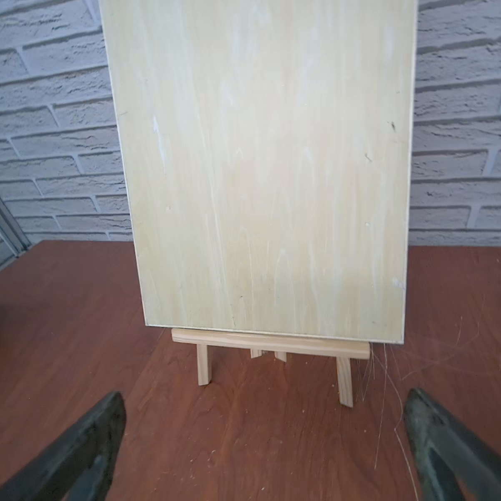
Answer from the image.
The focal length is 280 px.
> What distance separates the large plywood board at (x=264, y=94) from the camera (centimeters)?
24.1 cm.
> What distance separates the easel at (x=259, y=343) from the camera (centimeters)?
30.6 cm.
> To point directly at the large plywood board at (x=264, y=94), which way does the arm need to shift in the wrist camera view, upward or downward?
Up.
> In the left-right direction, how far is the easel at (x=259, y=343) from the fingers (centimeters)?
Left by 1.1 cm.
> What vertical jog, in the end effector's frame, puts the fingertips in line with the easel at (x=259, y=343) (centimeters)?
Down by 13.6 cm.
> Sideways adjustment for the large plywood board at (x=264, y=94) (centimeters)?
Left by 0.5 cm.
